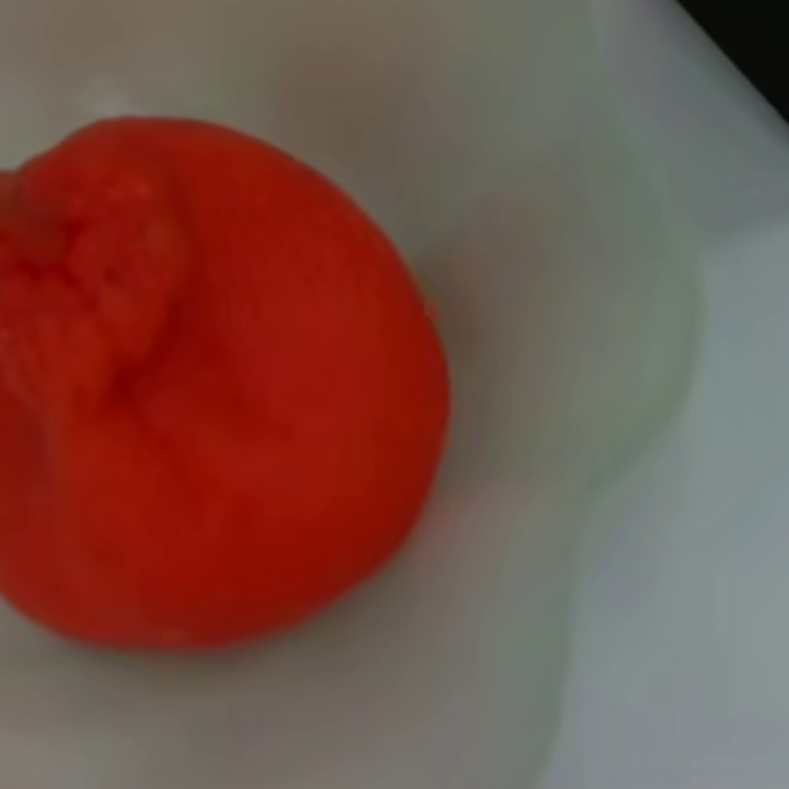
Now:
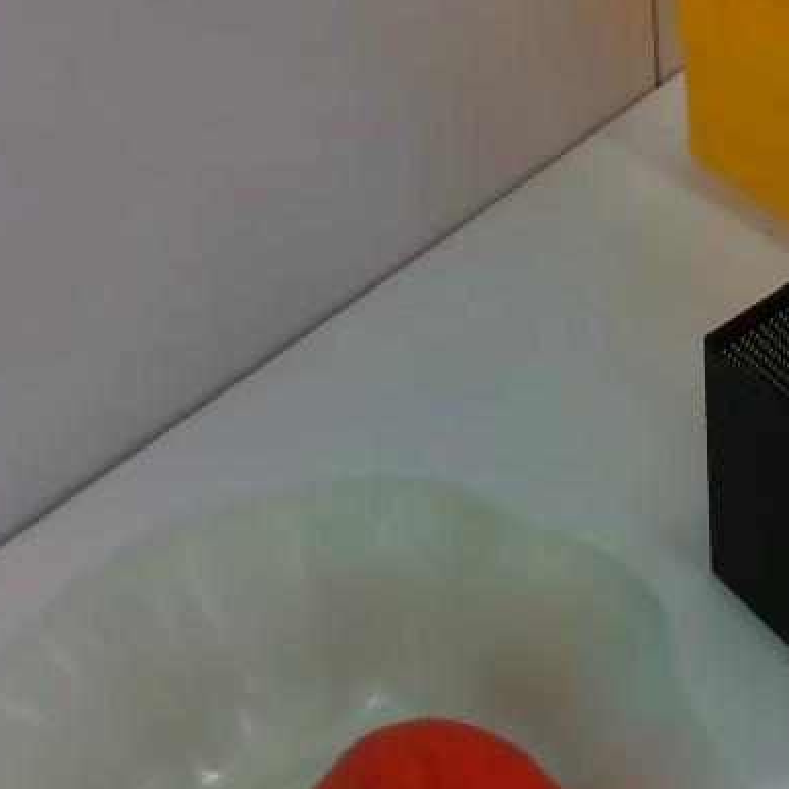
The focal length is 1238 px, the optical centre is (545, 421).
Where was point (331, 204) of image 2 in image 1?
out of view
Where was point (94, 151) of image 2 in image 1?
out of view
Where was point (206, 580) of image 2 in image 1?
out of view
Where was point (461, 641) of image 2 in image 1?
[245, 19]
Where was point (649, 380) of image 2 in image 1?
out of view
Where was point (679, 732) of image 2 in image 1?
[586, 163]
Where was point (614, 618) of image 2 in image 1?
out of view
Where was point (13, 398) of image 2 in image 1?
out of view
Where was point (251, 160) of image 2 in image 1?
out of view
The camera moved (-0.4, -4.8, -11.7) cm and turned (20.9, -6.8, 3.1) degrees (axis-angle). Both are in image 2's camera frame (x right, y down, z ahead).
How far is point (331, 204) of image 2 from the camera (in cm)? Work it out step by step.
Same point in image 1: out of view, so can't triangulate
Depth ≈ 45.1 cm
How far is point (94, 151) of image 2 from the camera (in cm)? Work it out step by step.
Same point in image 1: out of view, so can't triangulate
Depth ≈ 37.2 cm
